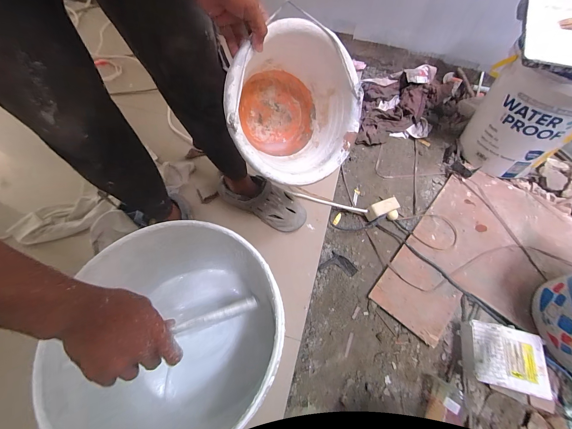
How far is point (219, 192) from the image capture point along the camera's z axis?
0.838m

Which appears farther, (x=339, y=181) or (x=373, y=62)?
(x=373, y=62)

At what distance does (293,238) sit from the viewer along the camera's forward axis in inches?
31.08

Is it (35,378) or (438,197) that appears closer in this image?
(35,378)

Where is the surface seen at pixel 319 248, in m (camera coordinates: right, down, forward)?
(0.100, 0.096, 0.752)

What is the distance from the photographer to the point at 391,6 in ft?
3.091

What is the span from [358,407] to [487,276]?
51.4 centimetres

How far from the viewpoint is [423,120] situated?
102.6 centimetres

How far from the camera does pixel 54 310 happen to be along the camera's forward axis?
23.5cm

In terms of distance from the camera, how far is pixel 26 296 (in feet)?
0.718

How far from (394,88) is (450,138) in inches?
12.66

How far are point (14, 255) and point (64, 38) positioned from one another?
328 mm

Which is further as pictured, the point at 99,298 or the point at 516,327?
the point at 516,327

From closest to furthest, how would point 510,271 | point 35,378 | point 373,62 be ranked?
point 35,378, point 510,271, point 373,62

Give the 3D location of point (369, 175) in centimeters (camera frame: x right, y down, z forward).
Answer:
(30.8, -14.6, 93.9)

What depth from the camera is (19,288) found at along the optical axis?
0.215 metres

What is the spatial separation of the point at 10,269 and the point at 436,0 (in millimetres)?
1324

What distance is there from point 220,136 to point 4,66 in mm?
348

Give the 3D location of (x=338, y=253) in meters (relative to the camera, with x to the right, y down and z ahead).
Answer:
(0.161, 0.116, 0.788)

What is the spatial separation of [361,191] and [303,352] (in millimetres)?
536

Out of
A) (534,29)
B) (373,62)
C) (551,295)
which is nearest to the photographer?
(551,295)

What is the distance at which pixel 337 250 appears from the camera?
793mm

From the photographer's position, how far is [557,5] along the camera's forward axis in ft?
2.538
